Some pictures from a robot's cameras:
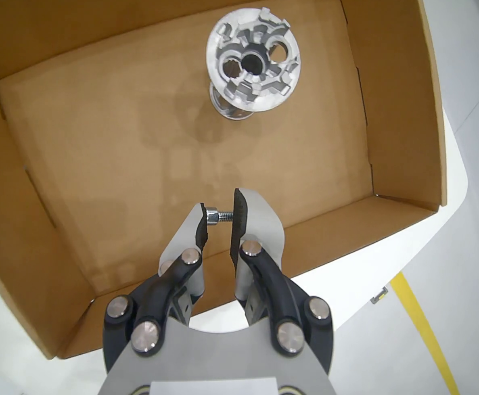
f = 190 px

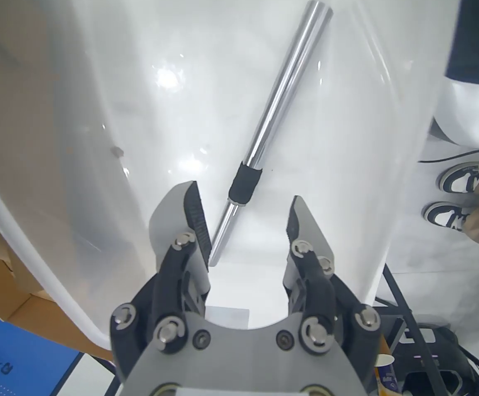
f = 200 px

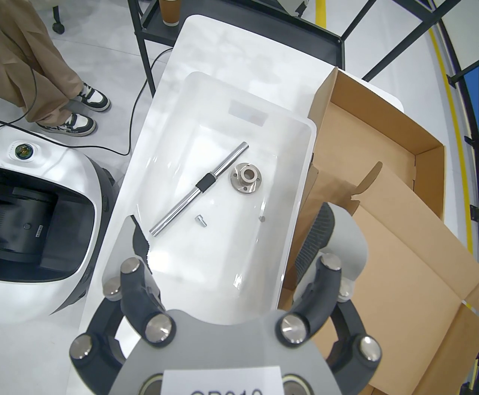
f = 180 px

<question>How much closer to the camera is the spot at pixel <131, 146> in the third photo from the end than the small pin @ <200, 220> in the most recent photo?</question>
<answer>147 millimeters</answer>
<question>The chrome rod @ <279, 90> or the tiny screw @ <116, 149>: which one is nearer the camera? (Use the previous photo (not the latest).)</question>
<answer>the chrome rod</answer>
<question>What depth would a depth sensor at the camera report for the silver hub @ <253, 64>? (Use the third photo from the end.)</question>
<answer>110 millimeters</answer>
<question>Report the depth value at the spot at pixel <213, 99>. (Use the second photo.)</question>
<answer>146 millimeters</answer>
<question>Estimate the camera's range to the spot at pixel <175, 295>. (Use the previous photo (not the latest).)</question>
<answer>71 millimeters</answer>
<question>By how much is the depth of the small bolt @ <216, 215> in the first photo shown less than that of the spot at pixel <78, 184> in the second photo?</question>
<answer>41 millimeters</answer>
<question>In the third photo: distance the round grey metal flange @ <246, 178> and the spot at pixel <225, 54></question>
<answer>303 millimeters</answer>
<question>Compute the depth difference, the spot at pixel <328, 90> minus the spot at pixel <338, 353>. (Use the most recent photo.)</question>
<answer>272 millimeters</answer>
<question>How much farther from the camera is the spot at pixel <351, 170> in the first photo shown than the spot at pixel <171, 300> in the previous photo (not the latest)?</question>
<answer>126 millimeters</answer>
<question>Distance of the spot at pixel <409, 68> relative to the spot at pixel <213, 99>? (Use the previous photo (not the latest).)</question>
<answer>131 millimeters</answer>
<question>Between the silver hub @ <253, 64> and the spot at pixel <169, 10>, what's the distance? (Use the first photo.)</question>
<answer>82 millimeters</answer>
